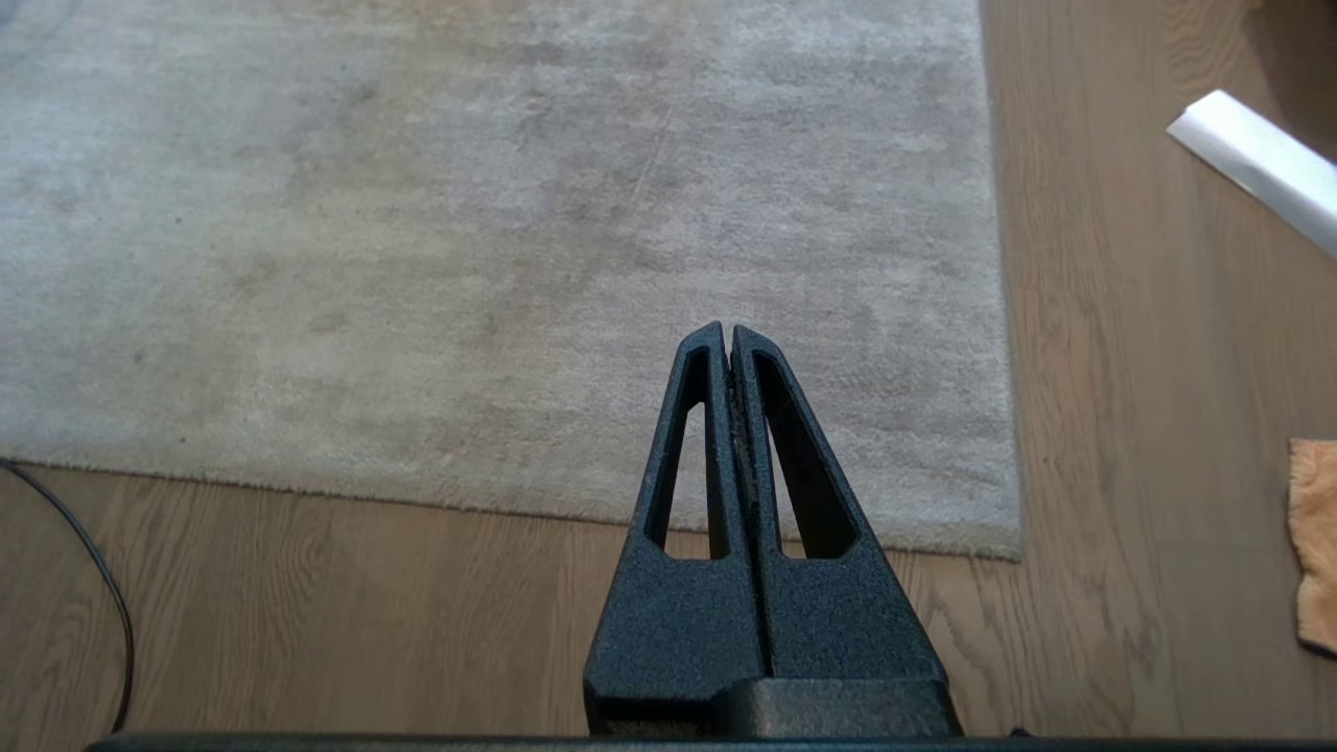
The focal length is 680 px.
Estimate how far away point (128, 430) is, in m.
0.765
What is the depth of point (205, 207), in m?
0.867
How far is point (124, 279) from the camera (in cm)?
82.9
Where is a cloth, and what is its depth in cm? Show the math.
Pixel: (1315, 542)
Endpoints: (1311, 440), (1311, 648)
Apparent span = 648 - 440 = 208 px
Physical span ~ 22.5 cm
Distance = focal length * physical span / apparent span = 680 * 22.5 / 208 = 73.6 cm
